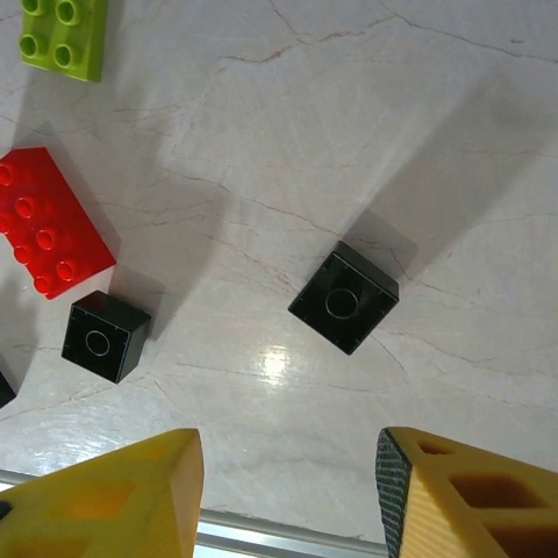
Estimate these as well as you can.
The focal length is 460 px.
Is the red lego at column 28, row 198 too wide for the jaws at an opening of 7 centimeters?
no
Which direction must the red lego at column 28, row 198 be moved, horizontally, to be centred in the photograph?
right
Say right or left: which way should the green lego at column 62, row 40 move to be centred horizontally in this photo?
right
